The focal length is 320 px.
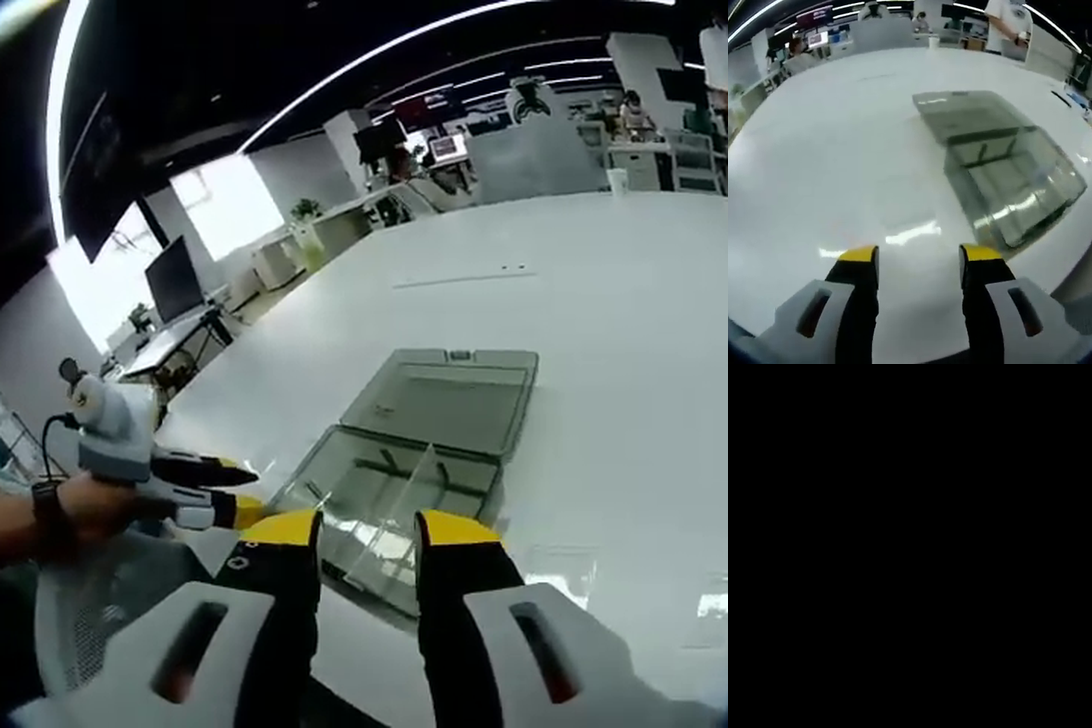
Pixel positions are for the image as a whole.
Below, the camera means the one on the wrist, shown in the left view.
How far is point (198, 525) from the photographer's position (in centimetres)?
20.5

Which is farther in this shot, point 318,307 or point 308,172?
point 308,172

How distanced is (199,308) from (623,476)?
98.6 centimetres

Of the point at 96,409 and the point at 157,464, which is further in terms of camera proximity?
the point at 157,464

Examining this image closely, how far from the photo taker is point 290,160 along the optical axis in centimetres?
484.1

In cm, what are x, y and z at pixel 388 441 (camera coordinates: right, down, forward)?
(2.1, 6.5, 26.0)

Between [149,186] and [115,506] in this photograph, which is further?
[149,186]

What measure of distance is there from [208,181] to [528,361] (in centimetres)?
531.0

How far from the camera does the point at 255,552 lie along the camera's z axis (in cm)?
6.6

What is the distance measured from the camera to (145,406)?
19.4 centimetres

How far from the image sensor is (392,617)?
167mm

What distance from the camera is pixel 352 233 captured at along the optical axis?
13.523ft

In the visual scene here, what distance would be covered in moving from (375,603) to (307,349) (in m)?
0.46

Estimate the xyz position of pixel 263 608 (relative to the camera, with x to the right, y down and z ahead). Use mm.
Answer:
(-19, 47, 46)

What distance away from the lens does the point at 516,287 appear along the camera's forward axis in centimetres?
44.4

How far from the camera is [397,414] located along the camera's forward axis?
12.05 inches

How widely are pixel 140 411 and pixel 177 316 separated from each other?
871mm
